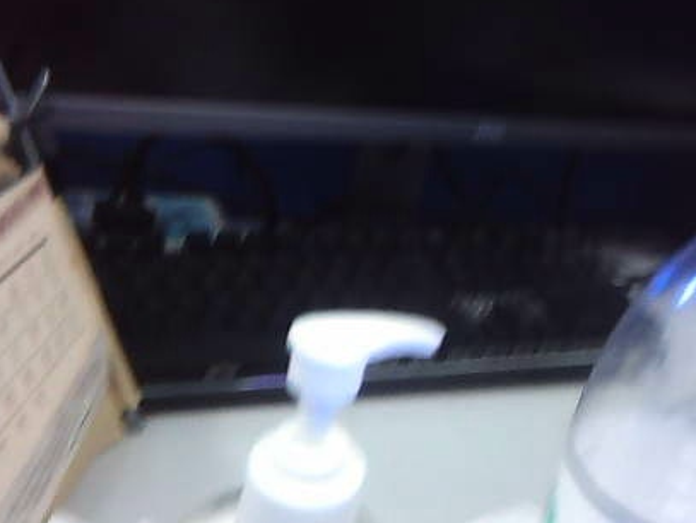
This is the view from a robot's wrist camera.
- How far from the camera would you say the point at (74,392) is in mm? Leave out the unit.
= 343
- Under 770 mm from the camera, the point at (163,267)? Return a boolean.
= True
- Can you estimate how far the point at (325,423) is from the point at (74,392) in mm? Leave out the unit.
= 183
- Could you check if the point at (291,317) is closer to the camera than 200 mm? Return a boolean.
= False
